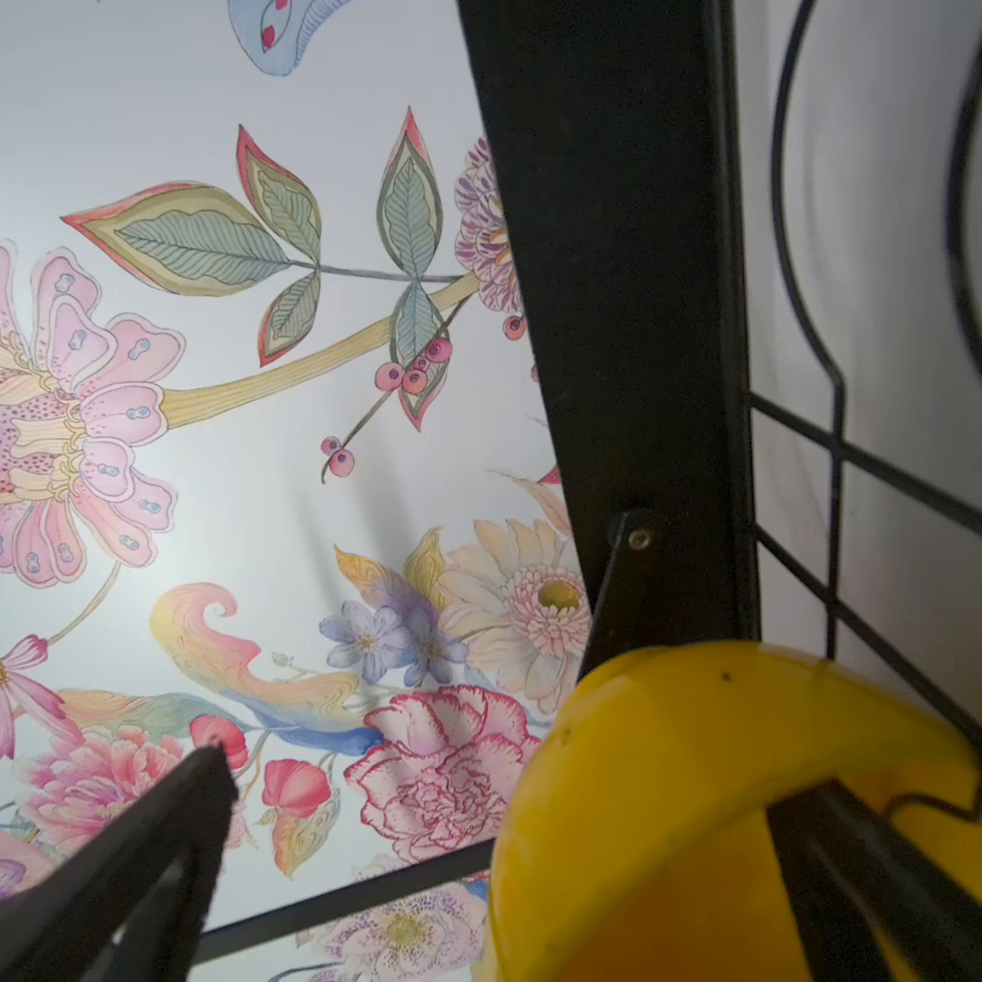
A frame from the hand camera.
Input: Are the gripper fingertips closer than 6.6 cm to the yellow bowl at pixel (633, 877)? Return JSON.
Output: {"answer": true}
